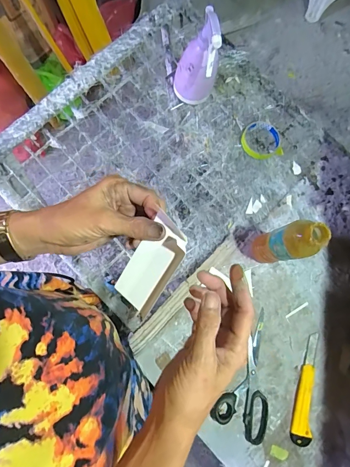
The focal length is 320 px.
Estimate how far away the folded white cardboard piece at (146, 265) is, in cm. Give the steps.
Edge pixels: (176, 225), (130, 303)
Real span across the line of sight ≈ 8.9 cm
Span in pixels = sqrt((176 - 130)^2 + (303 - 225)^2) = 91 px
Depth = focal length * real span / span in pixels = 320 * 8.9 / 91 = 31.3 cm
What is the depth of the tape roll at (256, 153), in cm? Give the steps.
Edge pixels: (240, 140), (280, 140)
Real span across the line of sight ≈ 9.0 cm
Span in pixels = 280 - 240 = 40 px
Depth = focal length * real span / span in pixels = 320 * 9.0 / 40 = 72.0 cm
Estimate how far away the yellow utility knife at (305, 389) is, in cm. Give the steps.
Edge pixels: (309, 334), (301, 447)
Real span across the line of sight ≈ 21.8 cm
Span in pixels = sqrt((309 - 301)^2 + (447 - 334)^2) = 113 px
Depth = focal length * real span / span in pixels = 320 * 21.8 / 113 = 61.7 cm
